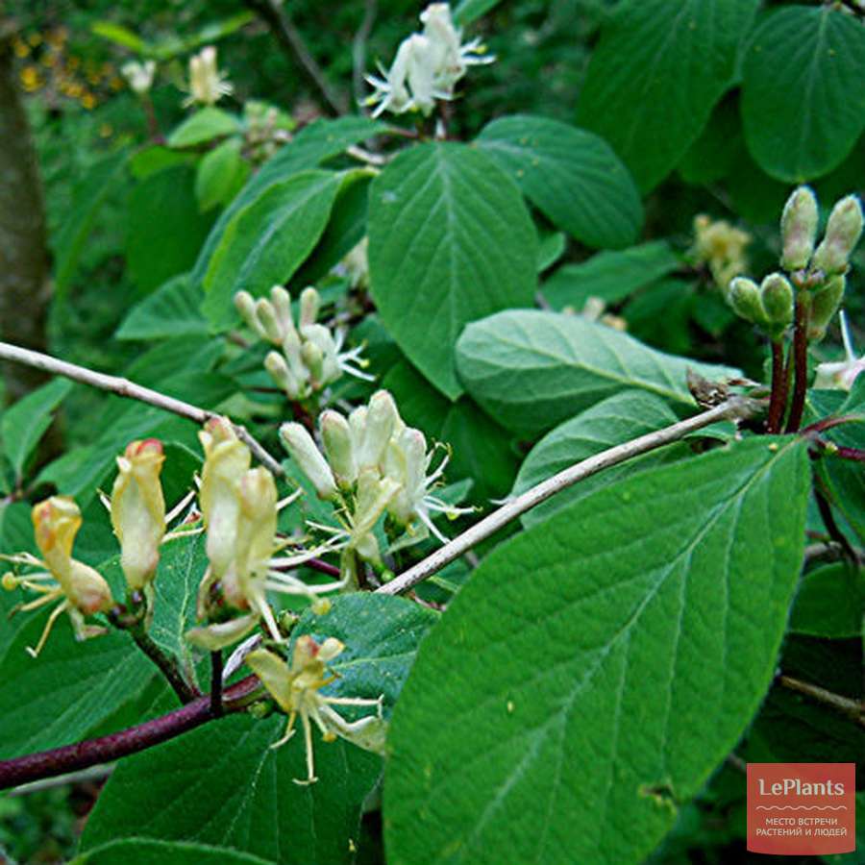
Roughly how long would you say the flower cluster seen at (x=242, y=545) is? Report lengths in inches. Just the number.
0.6
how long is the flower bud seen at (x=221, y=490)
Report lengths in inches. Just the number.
0.5
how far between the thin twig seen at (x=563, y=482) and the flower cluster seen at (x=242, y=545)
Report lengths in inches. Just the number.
1.3
